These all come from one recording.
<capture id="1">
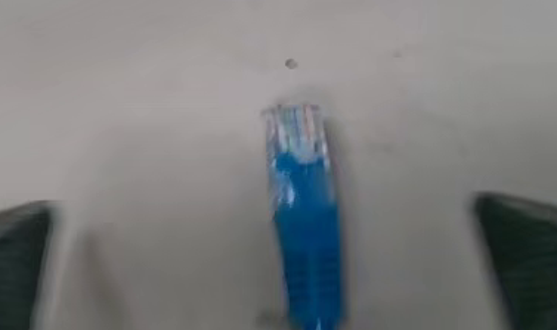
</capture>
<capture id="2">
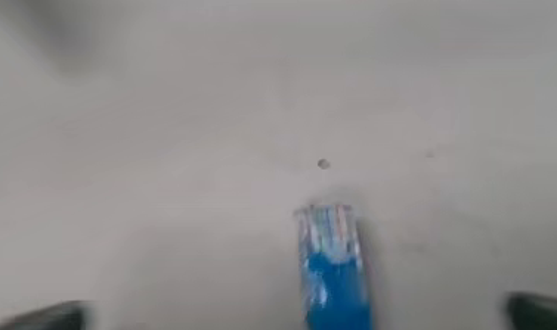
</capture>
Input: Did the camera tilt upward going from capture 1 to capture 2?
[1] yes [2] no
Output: [1]
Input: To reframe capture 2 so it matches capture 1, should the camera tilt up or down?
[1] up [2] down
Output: [2]
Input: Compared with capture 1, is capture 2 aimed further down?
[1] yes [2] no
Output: [2]
